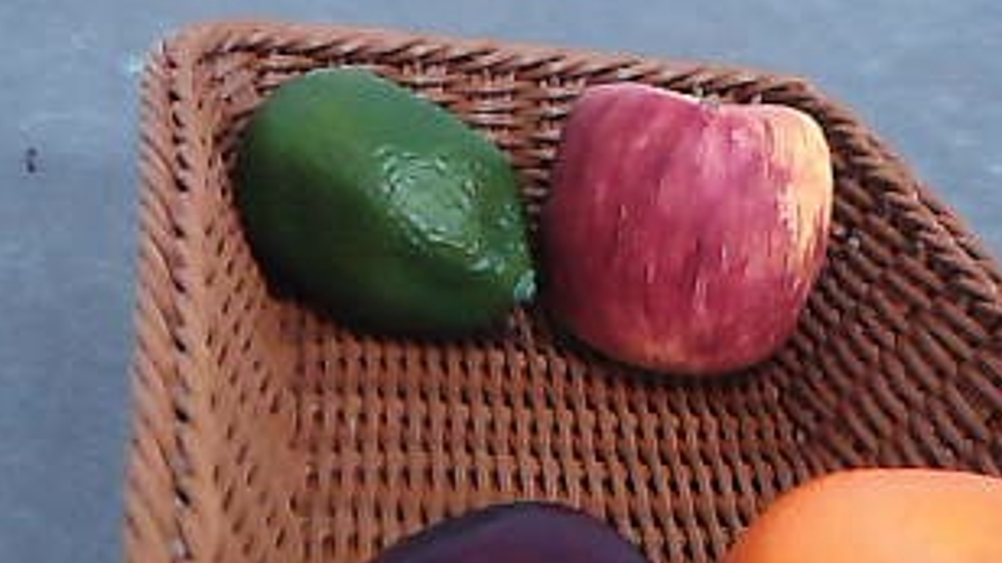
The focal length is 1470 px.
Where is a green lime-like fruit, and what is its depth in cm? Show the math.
Pixel: (379, 200)
Edge pixels: (238, 139), (534, 281)
Size in pixels = sqrt((534 - 238)**2 + (281 - 139)**2) = 328 px
Actual size ~ 8.1 cm
Depth = focal length * actual size / size in pixels = 1470 * 8.1 / 328 = 36.3 cm
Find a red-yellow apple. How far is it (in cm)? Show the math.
Pixel: (684, 226)
Edge pixels: (545, 213), (825, 255)
Size in pixels = sqrt((825 - 545)**2 + (255 - 213)**2) = 283 px
Actual size ~ 6.8 cm
Depth = focal length * actual size / size in pixels = 1470 * 6.8 / 283 = 35.3 cm
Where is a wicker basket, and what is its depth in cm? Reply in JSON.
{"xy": [346, 427], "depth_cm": 33.9}
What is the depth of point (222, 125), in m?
0.381
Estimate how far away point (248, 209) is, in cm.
36.8
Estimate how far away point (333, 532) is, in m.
0.307
